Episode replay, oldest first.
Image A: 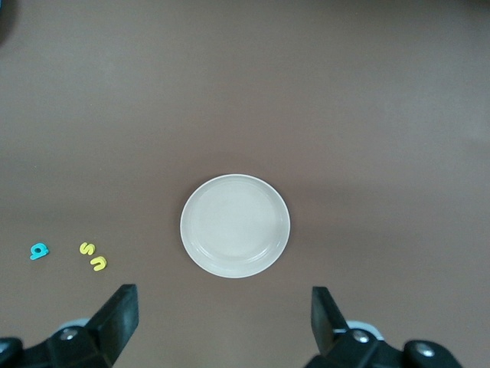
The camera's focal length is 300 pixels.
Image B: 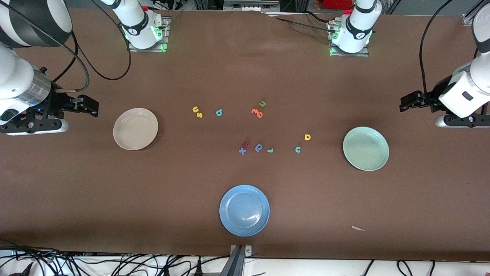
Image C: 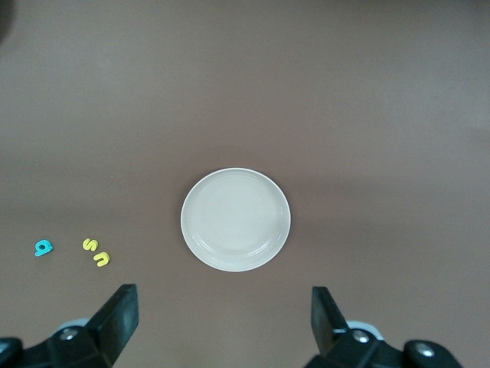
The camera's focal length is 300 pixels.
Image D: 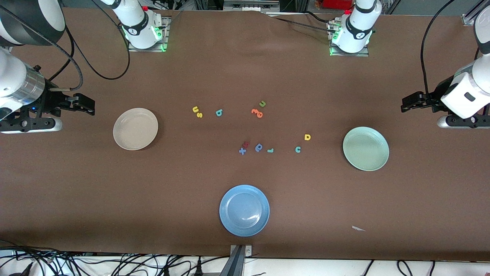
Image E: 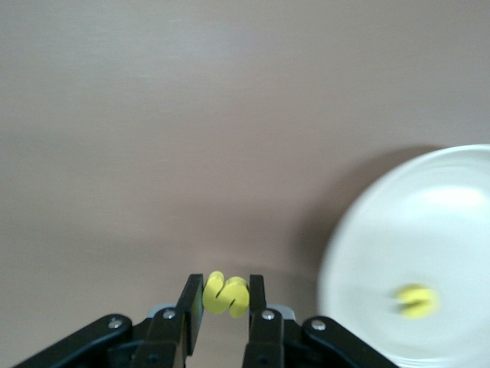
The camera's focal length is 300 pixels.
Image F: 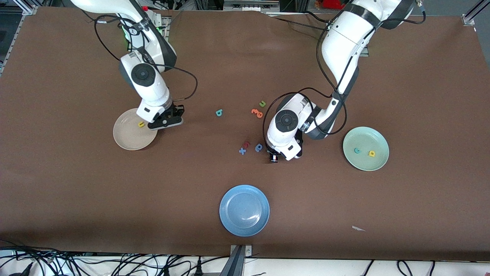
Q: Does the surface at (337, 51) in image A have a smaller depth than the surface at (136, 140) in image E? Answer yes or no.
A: No
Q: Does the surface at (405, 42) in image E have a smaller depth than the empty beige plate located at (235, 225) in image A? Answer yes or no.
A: Yes
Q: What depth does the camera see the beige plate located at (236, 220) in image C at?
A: 557mm
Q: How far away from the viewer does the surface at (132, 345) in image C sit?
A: 618mm
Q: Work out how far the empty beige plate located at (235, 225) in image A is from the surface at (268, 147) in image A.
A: 159mm
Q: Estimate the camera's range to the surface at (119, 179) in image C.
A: 537mm
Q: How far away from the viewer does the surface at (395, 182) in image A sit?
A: 557mm
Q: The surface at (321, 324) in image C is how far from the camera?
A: 128mm
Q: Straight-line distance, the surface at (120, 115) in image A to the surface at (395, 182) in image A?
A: 514mm
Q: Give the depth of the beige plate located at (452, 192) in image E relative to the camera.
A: 216mm
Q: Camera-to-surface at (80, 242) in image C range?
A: 563mm
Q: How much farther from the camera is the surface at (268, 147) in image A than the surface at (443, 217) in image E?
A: 312mm
